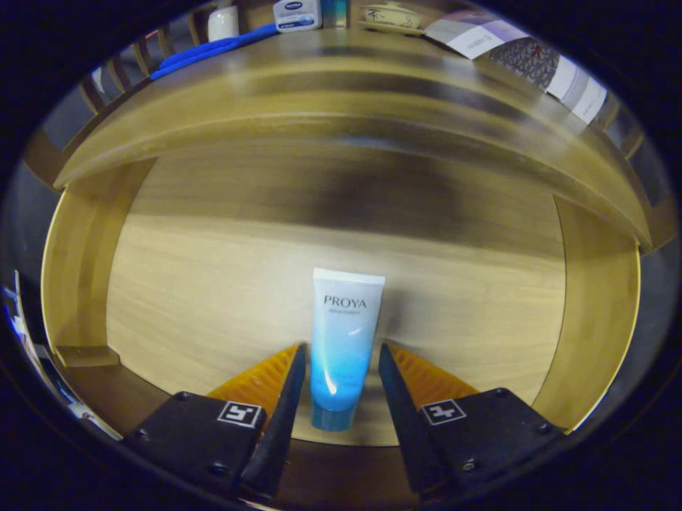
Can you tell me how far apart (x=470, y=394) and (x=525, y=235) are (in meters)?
0.157

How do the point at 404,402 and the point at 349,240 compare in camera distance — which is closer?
the point at 404,402

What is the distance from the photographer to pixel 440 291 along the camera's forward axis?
140 mm

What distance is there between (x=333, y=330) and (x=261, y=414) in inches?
2.35

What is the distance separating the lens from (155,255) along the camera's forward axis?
0.151 metres

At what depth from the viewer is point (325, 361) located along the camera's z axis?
10.7 cm

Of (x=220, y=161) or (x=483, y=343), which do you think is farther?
(x=220, y=161)

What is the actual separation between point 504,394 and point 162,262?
0.812ft

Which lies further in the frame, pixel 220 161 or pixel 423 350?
pixel 220 161

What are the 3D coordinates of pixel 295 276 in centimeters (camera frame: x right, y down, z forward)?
(-2.9, 1.5, 14.6)

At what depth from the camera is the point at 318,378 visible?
107 millimetres

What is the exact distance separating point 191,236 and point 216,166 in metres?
0.076

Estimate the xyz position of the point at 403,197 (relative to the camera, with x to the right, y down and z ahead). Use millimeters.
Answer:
(44, -47, 154)

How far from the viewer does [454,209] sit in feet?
0.496

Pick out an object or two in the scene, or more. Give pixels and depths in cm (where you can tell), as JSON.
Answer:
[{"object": "countertop", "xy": [337, 71]}, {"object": "tube", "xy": [343, 348], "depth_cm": 10.6}, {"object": "jar", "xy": [296, 14]}, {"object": "open drawer", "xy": [194, 284], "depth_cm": 14.5}]

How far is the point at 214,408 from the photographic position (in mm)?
58

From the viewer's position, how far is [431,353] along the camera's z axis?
0.429ft

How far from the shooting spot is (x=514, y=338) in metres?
0.128
